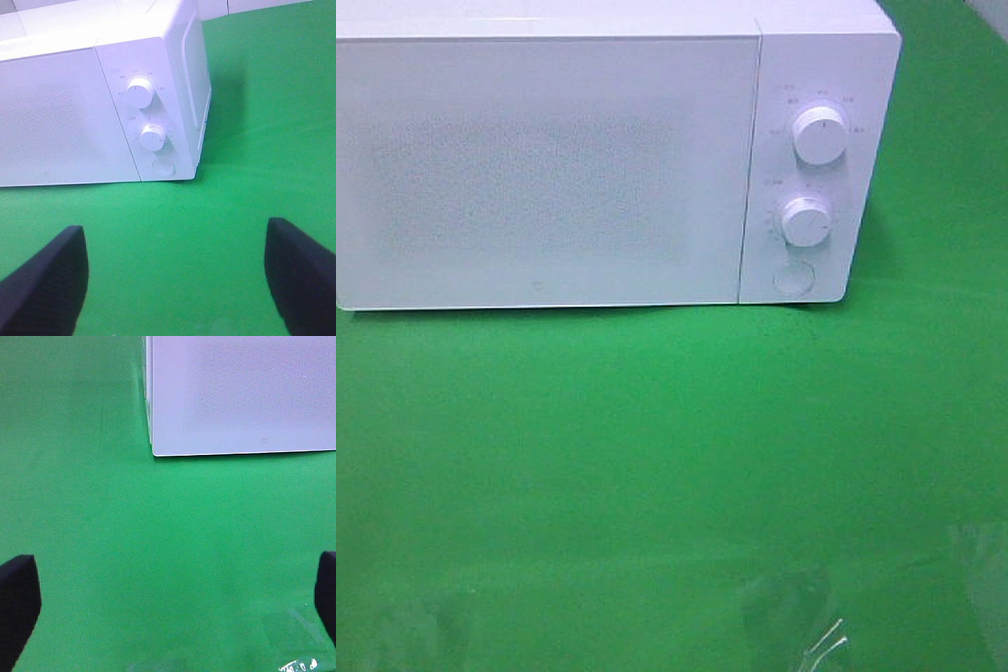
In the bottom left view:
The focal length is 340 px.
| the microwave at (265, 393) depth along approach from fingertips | 368 millimetres. |
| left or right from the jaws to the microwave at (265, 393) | Right. |
